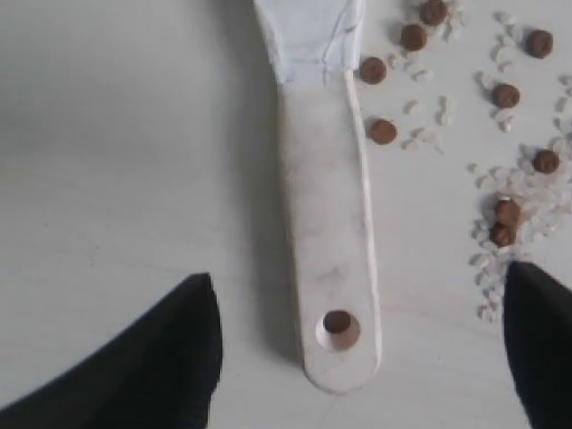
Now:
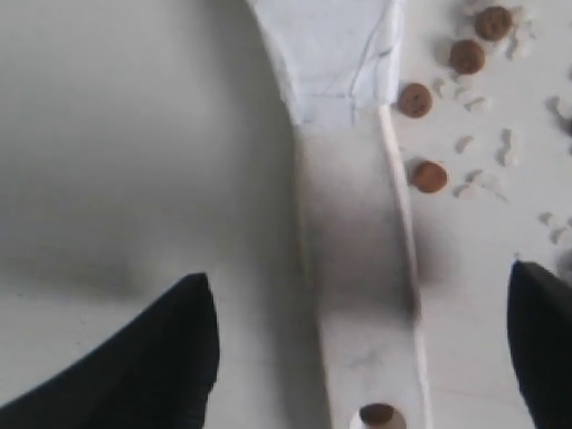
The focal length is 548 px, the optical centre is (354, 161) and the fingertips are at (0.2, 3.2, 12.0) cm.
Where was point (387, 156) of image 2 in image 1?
[350, 111]
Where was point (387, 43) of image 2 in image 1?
[352, 21]
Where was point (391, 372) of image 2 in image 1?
[349, 285]
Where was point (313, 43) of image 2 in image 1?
[296, 19]
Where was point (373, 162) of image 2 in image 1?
[340, 115]
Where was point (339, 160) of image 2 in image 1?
[313, 112]
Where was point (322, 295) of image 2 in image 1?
[296, 220]
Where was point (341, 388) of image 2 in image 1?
[309, 297]
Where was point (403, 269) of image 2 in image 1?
[361, 202]
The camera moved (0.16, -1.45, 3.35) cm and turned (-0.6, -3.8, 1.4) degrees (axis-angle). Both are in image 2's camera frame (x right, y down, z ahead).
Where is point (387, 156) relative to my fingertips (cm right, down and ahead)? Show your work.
Same point in image 1: (350, 111)
Lens distortion: small
Corrected for the turn = (350, 111) rotated by (0.6, 3.8, -1.4) degrees = (385, 105)
Shift in y = 105 - 156 = -51 px
Pixels from centre = 105 - 161 = -56 px
Depth = (focal length · move down - pixels from centre · move ahead) / shift = (548 · (-1.45) - (-56) · 3.35) / (-51) = (-794.6 - (-187.6)) / (-51) = -607 / (-51) = 11.9 cm
Right of the camera = (x - centre x) · depth / focal length = (387 - 354) · 11.9 / 548 = 0.7 cm
Down from the camera = (y - centre y) · depth / focal length = (156 - 161) · 11.9 / 548 = -0.1 cm
Offset = (right, down, depth) - fingertips = (0.7, -0.1, 11.9) - (0.2, 3.2, 12.0) = (0.5, -3.3, -0.1) cm
Would the fingertips close on that exact spot? no
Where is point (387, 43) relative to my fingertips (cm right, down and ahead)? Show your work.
Same point in image 1: (352, 21)
Lens distortion: small
Corrected for the turn = (352, 21) rotated by (0.6, 3.8, -1.4) degrees = (385, 14)
Shift in y = 14 - 43 = -29 px
Pixels from centre = 14 - 161 = -147 px
Depth = (focal length · move down - pixels from centre · move ahead) / shift = (548 · (-1.45) - (-147) · 3.35) / (-29) = (-794.6 - (-492.45)) / (-29) = -302.15 / (-29) = 10.4 cm
Right of the camera = (x - centre x) · depth / focal length = (387 - 354) · 10.4 / 548 = 0.6 cm
Down from the camera = (y - centre y) · depth / focal length = (43 - 161) · 10.4 / 548 = -2.2 cm
Offset = (right, down, depth) - fingertips = (0.6, -2.2, 10.4) - (0.2, 3.2, 12.0) = (0.4, -5.4, -1.6) cm
Would the fingertips close on that exact spot? no
